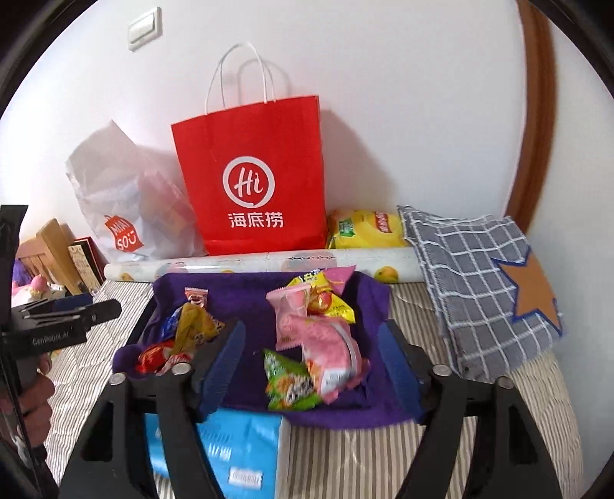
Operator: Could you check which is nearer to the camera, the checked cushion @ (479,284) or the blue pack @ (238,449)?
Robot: the blue pack
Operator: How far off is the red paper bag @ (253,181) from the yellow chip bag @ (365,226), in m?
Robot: around 0.208 m
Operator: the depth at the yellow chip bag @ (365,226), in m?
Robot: around 0.412 m
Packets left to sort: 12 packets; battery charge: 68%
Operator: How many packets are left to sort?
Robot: 12 packets
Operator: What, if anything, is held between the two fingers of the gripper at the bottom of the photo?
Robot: It does not seem to be holding anything, as its fingers are wide open.
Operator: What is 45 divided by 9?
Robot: 5
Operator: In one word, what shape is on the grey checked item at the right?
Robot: Star
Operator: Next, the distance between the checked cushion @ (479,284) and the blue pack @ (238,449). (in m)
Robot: around 0.371 m
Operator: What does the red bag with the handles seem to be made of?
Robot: It seems to be made of paper.
